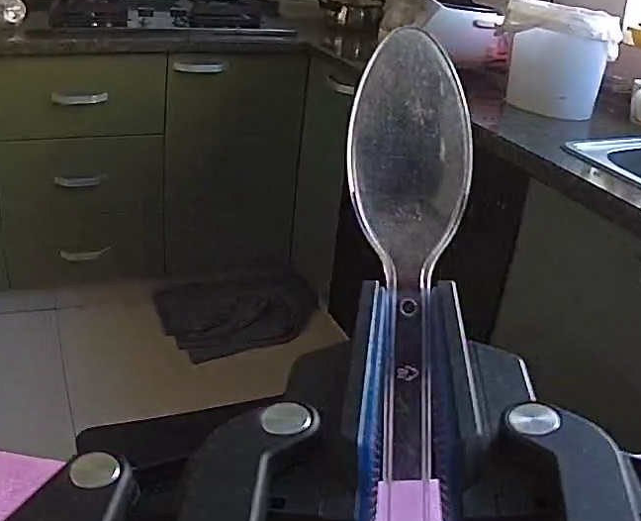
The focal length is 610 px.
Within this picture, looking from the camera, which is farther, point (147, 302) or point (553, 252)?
point (147, 302)

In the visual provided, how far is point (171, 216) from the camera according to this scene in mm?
1695

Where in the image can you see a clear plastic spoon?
(408, 139)

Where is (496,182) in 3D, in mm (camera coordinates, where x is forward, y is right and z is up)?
(991, 296, 128)

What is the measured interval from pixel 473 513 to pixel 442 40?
134.3cm

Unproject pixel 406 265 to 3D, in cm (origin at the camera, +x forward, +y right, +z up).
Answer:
(12.8, 1.8, -0.1)

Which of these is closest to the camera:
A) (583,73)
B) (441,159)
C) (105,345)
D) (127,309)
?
(441,159)

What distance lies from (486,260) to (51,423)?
1.05 m

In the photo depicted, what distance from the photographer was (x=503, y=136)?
95.5 cm

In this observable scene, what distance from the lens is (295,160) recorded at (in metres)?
1.76

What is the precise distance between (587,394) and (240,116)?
45.34 inches

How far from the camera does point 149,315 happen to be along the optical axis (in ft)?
5.72

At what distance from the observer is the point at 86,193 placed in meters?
1.55

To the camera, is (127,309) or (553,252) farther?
(127,309)

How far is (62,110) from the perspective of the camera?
1.41 m

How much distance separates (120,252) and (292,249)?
0.54m

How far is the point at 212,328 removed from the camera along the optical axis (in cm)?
171.7

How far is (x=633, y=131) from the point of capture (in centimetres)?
107.1
